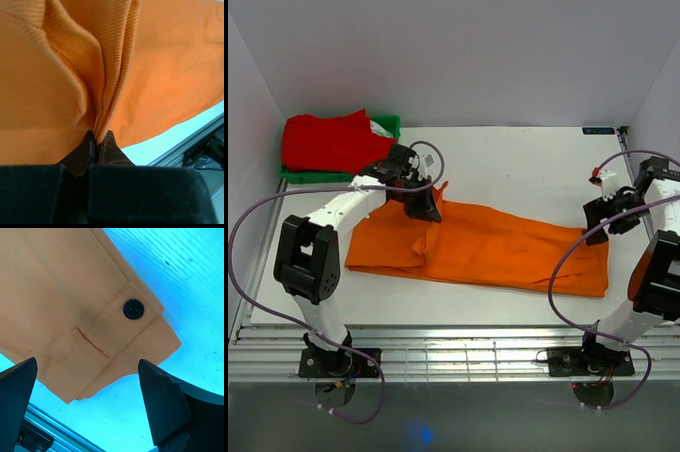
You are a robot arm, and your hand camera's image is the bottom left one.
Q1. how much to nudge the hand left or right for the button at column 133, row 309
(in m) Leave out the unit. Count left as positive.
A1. -0.043

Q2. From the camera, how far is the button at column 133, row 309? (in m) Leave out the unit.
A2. 0.178

